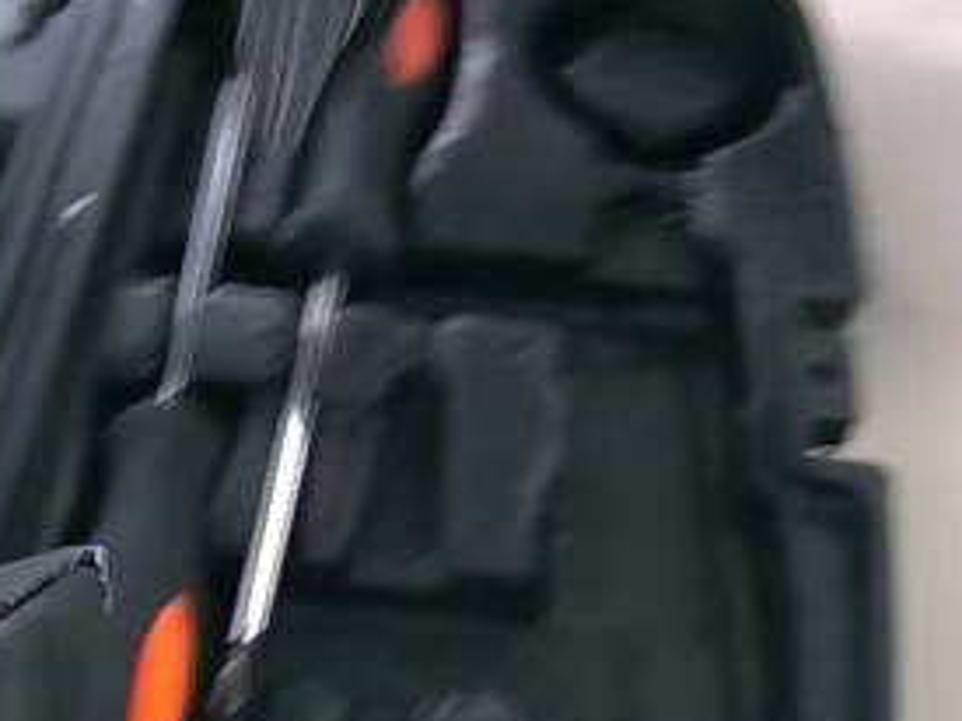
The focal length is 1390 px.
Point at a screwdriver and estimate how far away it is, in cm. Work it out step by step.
Location: (162, 442)
Endpoints: (107, 493), (208, 504)
Apparent span = √((208 − 107)² + (504 − 493)²) = 102 px
Real span ≈ 1.6 cm
Depth = focal length × real span / apparent span = 1390 × 1.6 / 102 = 21.8 cm
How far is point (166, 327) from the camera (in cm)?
24.3
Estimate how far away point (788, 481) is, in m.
0.224
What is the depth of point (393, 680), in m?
0.216
